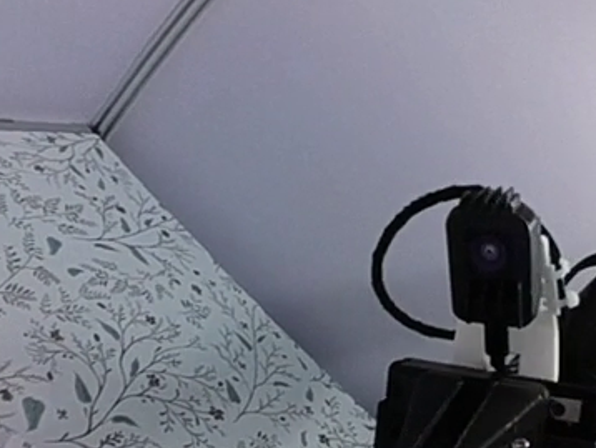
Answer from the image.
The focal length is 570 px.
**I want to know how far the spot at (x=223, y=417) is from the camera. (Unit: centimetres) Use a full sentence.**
The spot at (x=223, y=417) appears at a camera distance of 55.5 cm.

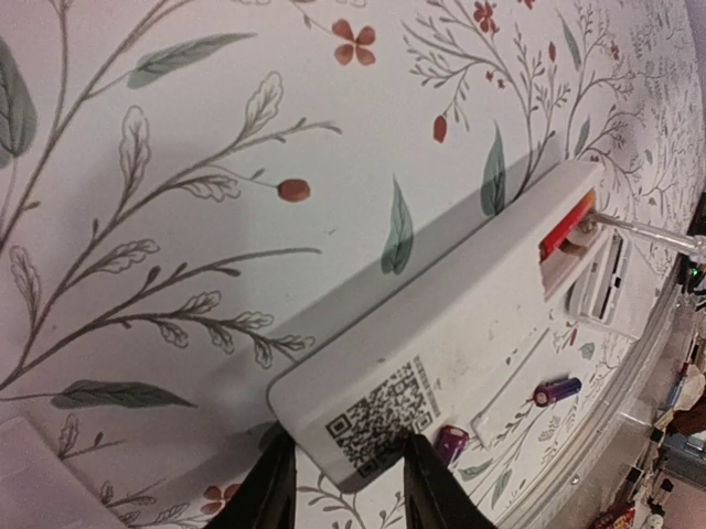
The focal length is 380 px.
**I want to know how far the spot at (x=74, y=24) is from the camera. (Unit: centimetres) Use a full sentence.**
The spot at (x=74, y=24) appears at a camera distance of 5.3 cm.

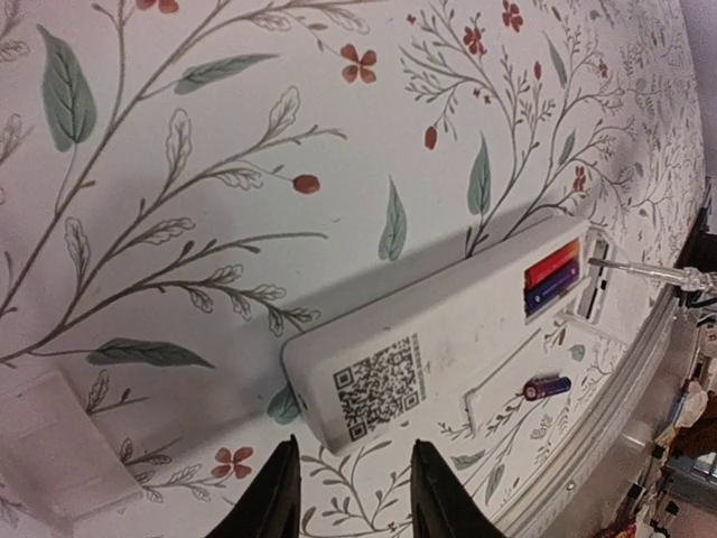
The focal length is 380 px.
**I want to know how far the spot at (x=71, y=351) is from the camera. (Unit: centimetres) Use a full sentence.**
The spot at (x=71, y=351) appears at a camera distance of 7.9 cm.

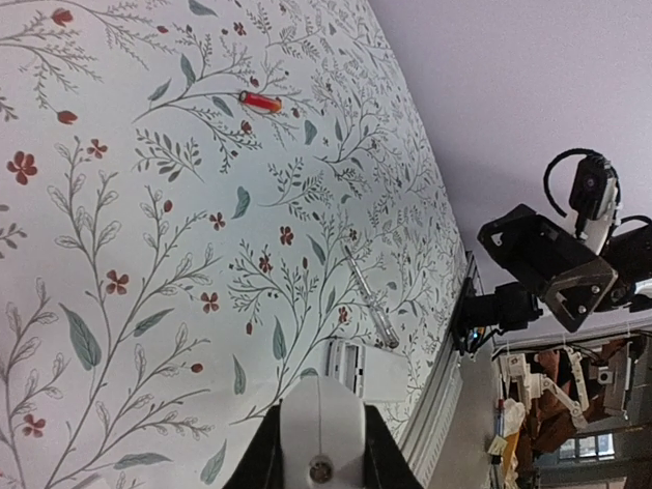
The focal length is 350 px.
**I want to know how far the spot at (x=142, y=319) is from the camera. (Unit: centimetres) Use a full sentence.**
The spot at (x=142, y=319) appears at a camera distance of 17.1 cm.

